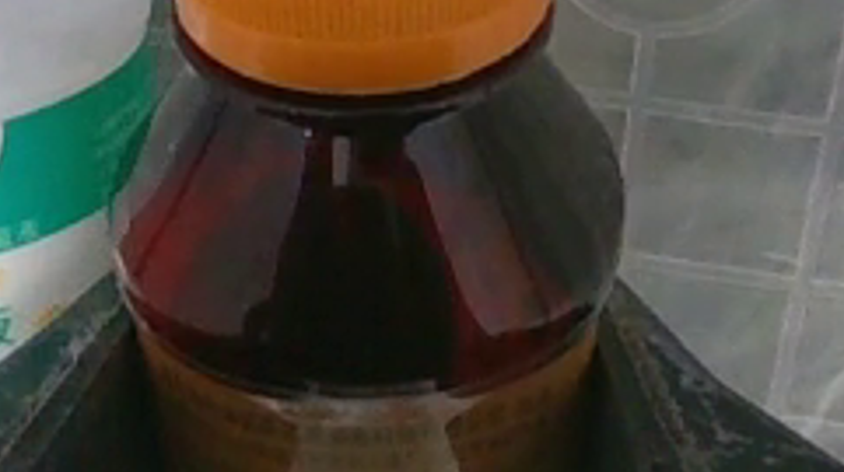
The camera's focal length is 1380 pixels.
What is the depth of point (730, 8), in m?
0.150
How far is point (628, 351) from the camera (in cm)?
11.5
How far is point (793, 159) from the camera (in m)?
0.158
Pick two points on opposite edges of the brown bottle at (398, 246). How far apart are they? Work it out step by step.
True size ≈ 4.0 cm
Endpoints: (119, 218), (614, 268)
Size in the image = sqrt((614 - 119)^2 + (268 - 218)^2) = 498 px
